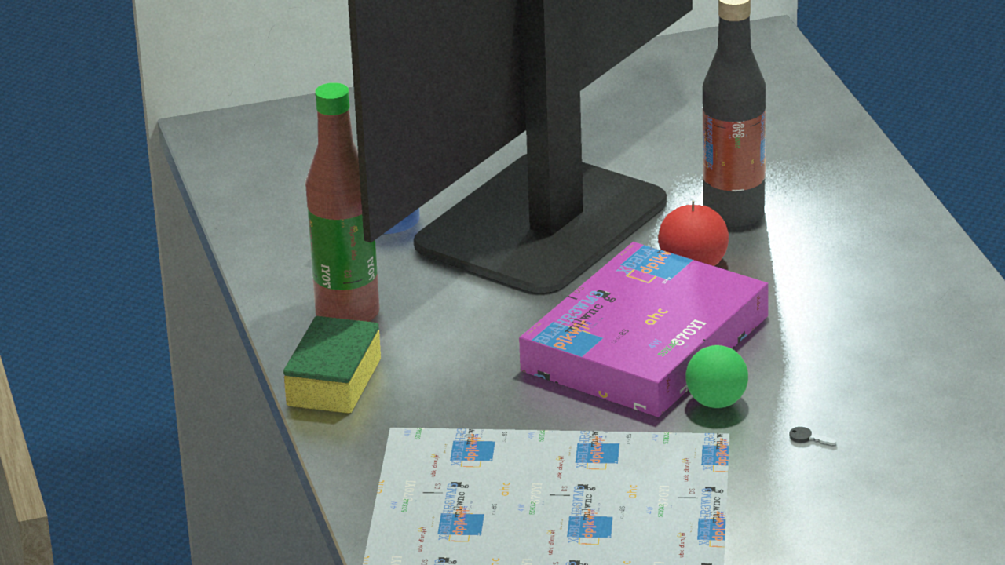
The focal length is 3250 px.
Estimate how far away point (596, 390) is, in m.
2.873
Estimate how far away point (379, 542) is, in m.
2.702
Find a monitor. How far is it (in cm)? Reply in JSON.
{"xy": [477, 101], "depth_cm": 297.1}
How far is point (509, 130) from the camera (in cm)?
303.1
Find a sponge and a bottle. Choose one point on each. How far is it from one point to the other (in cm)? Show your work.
Sponge: at (332, 364), depth ≈ 286.6 cm
Bottle: at (734, 122), depth ≈ 306.0 cm
Gap across the image ≈ 43.1 cm
Depth gap = 306.0 − 286.6 = 19.4 cm
Straight-line distance = √(gap across the image² + depth gap²) = √(43.1² + 19.4²) = 47.3 cm
